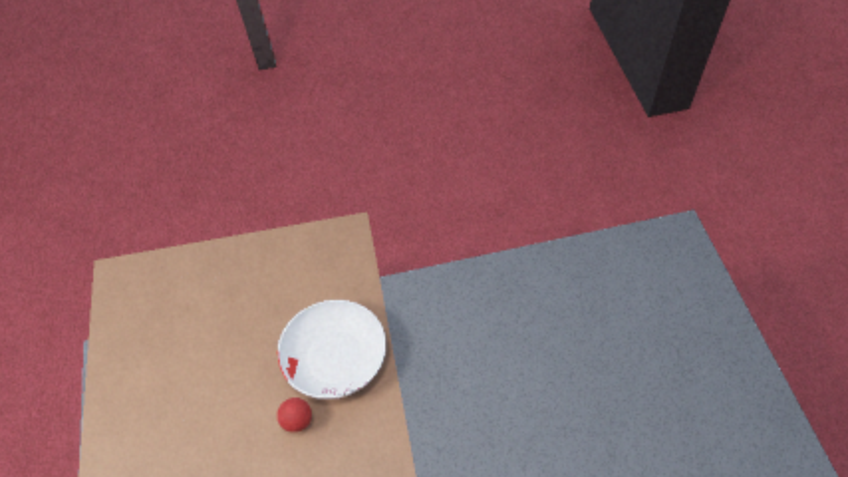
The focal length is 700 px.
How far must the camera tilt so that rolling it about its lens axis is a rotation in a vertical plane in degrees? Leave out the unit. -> 55
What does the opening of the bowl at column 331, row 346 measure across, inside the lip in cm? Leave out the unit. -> 12.6
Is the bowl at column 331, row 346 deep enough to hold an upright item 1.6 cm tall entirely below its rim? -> Yep.
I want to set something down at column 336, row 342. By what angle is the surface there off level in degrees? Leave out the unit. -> 1
